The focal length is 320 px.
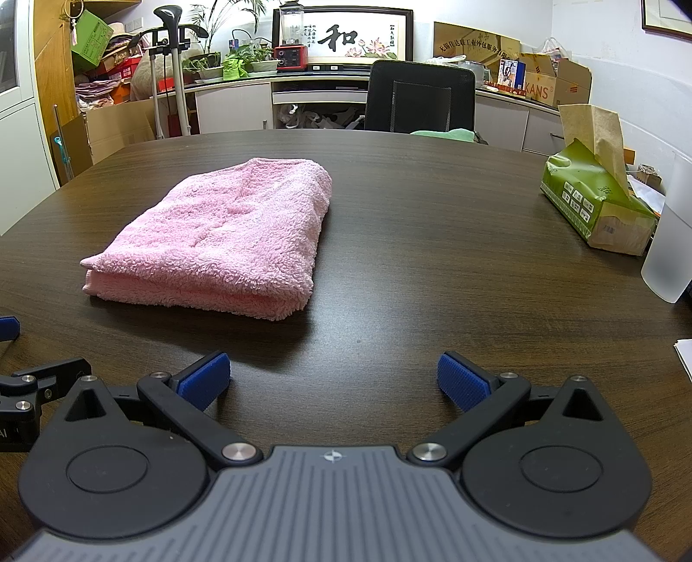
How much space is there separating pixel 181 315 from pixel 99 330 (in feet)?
0.202

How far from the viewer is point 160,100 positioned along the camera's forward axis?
51.65 inches

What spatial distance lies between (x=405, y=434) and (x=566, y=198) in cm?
31.8

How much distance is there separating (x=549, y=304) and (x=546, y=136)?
157.1 centimetres

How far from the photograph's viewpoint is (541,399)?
77mm

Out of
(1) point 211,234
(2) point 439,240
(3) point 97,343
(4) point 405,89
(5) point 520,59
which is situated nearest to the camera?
(3) point 97,343

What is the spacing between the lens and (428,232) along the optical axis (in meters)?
0.253

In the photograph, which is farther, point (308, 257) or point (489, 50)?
point (489, 50)

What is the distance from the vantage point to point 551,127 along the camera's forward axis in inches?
47.16

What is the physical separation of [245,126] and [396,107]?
2.426 feet

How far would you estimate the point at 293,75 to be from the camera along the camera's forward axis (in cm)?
128.0

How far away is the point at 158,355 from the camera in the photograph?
15.4 centimetres

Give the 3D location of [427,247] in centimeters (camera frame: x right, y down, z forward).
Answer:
(6.9, -2.7, 23.5)

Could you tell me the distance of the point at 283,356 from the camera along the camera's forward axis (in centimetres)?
15.8

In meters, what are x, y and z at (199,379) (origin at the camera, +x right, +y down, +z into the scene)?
(-0.046, 0.033, 0.100)

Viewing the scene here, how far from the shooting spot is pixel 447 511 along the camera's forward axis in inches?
1.69

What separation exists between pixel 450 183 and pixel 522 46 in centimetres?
200.7

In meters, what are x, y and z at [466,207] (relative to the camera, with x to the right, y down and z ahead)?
(0.128, -0.074, 0.293)

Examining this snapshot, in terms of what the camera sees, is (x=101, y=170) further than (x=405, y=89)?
No

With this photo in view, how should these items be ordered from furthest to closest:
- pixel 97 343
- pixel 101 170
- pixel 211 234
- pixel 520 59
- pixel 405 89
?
pixel 520 59
pixel 405 89
pixel 101 170
pixel 211 234
pixel 97 343

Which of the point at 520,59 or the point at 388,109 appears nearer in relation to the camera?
the point at 388,109

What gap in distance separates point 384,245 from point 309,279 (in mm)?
87

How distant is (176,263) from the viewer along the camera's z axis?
162mm
